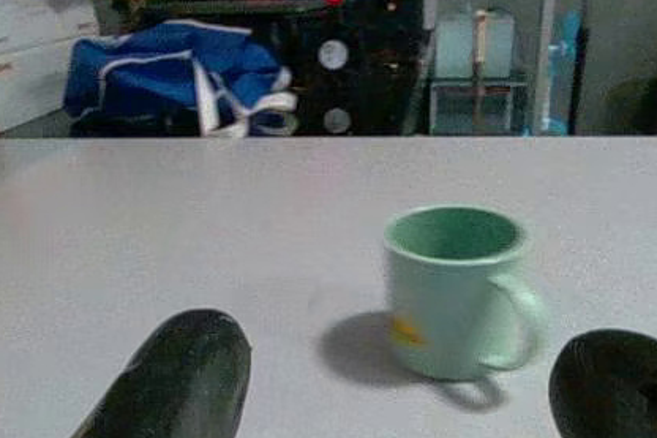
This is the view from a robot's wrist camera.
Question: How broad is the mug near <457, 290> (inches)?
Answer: 3.1in wide.

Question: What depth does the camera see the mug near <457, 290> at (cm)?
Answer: Its depth is about 33.2cm.

